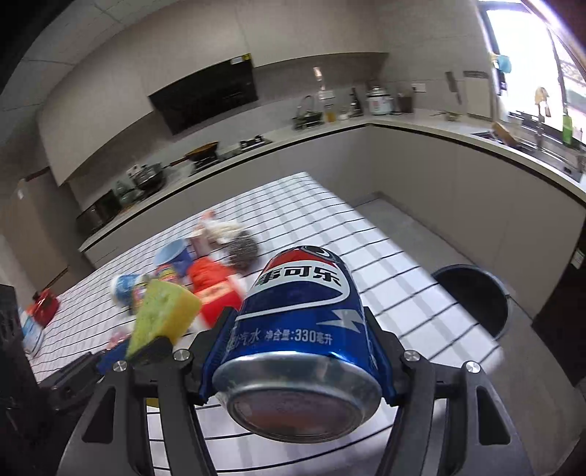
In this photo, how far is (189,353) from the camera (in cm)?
7.0

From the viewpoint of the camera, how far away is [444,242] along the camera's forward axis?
139.9 cm

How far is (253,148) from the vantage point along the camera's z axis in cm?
162.0

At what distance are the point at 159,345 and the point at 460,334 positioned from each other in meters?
0.267

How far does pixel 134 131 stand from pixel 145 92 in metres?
0.523

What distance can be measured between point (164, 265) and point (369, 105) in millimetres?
2234

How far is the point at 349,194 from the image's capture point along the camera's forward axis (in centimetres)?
200.3

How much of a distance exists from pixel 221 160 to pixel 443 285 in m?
1.679

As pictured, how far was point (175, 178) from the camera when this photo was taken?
1.749m

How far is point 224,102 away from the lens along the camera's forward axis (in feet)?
5.392

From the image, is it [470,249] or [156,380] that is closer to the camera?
[156,380]

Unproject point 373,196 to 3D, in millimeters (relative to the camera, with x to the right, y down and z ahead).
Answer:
(771, -549, 2073)

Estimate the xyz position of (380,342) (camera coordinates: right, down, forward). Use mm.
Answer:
(35, 36, 81)

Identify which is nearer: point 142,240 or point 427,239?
point 427,239

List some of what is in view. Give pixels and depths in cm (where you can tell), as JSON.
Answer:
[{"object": "red box", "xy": [45, 305]}, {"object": "dark round bin", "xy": [476, 297], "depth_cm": 45.6}, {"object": "blue Pepsi can", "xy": [304, 329], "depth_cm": 7.1}]

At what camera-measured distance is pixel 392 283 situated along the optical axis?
0.264 meters

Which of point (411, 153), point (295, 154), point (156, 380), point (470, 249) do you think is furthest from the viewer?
point (295, 154)

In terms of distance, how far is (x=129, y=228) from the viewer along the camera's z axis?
1.565 m
